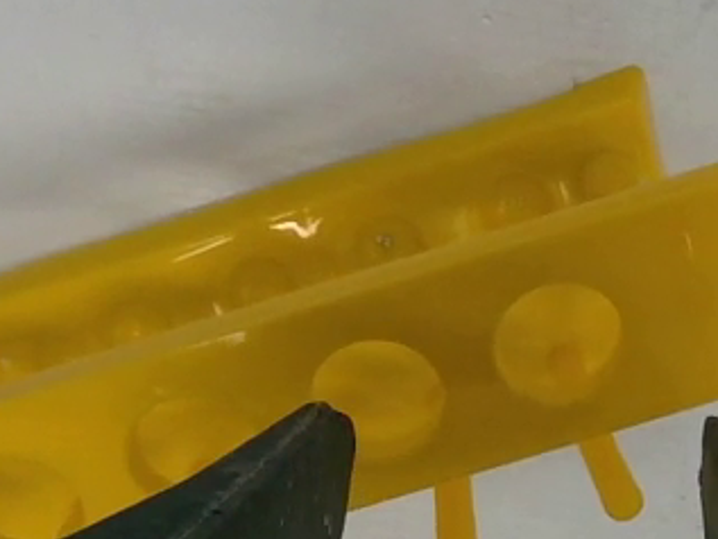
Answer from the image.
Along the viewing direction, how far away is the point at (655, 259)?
around 15.1 centimetres
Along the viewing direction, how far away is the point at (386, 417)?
around 15.8 centimetres
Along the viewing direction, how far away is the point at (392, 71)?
around 23.7 centimetres
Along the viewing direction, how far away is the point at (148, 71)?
around 24.2 centimetres
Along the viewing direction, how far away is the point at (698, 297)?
around 15.3 centimetres
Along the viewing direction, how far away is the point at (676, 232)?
around 14.9 centimetres
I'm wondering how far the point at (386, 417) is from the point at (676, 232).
around 5.5 centimetres
